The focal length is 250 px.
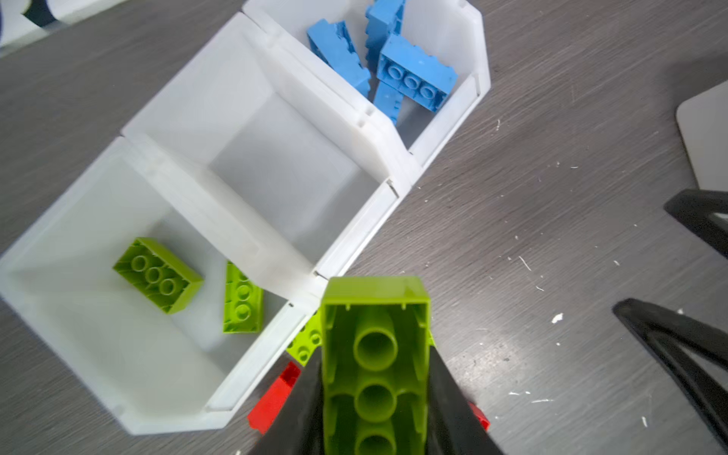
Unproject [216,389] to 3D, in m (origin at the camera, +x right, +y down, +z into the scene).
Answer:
(-0.131, 0.135, 0.212)

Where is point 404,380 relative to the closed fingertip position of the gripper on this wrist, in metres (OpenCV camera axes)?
(0.010, -0.006, -0.019)

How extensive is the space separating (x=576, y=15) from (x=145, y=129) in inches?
17.34

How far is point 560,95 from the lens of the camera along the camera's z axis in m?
0.278

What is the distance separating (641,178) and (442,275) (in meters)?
0.234

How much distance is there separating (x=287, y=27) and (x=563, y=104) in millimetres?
290

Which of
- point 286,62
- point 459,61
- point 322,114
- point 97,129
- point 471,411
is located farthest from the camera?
point 97,129

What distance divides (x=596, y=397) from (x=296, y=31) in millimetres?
426

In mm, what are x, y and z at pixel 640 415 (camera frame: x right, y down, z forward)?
(250, 175, 238)

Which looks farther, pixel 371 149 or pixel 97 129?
pixel 97 129

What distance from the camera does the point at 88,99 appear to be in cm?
26.6

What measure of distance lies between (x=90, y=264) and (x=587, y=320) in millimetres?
448

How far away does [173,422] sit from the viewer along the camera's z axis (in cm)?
17.2

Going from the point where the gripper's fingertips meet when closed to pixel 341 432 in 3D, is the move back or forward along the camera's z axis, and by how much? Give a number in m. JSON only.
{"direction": "back", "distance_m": 0.019}

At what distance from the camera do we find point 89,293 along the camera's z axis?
19.7 centimetres

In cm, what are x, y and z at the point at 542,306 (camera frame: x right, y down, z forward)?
(16.5, 8.2, 24.9)

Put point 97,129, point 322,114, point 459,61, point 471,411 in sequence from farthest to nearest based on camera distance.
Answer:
point 97,129, point 459,61, point 322,114, point 471,411

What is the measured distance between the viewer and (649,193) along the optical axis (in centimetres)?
26.6

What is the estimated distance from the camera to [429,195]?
0.855ft

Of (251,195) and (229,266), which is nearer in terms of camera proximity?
(229,266)

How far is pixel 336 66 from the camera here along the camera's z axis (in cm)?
20.9

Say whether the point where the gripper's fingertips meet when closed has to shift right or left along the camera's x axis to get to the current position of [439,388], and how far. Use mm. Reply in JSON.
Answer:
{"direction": "right", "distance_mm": 19}

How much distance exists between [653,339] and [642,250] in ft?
0.694

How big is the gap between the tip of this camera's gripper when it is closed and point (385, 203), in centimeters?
14.0

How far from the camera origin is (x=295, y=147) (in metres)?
0.260

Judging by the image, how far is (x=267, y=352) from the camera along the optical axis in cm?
20.3

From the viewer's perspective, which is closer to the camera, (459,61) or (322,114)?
(322,114)
